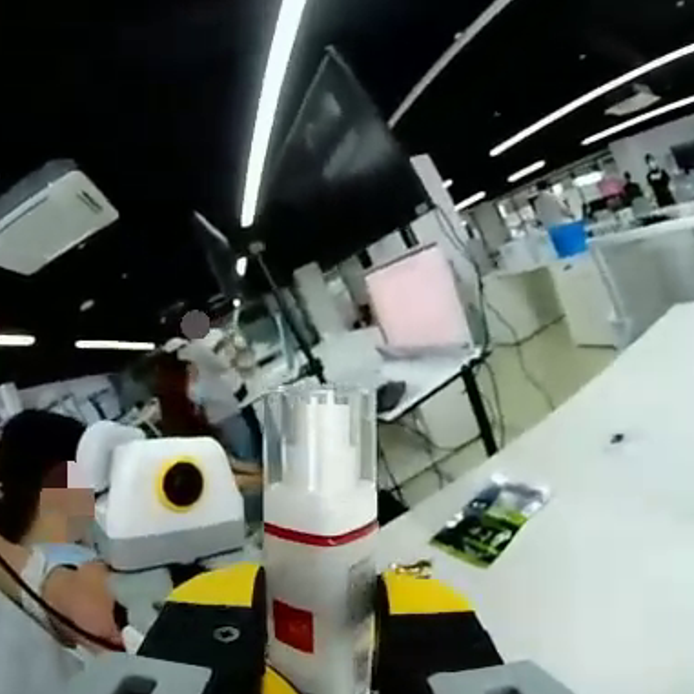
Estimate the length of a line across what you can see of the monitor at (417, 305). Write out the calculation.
True size ≈ 21.9 cm
Edges: (404, 254), (428, 348)
Size in the image = sqrt((428 - 404)^2 + (348 - 254)^2) = 97 px
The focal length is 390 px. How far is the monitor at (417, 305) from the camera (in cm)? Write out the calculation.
Depth = focal length * true size / size in the image = 390 * 21.9 / 97 = 88.1 cm
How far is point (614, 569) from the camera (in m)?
0.272
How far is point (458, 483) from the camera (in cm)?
58.4
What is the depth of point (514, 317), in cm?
340.1
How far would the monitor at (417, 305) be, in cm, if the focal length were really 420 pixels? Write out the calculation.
Depth = focal length * true size / size in the image = 420 * 21.9 / 97 = 94.8 cm
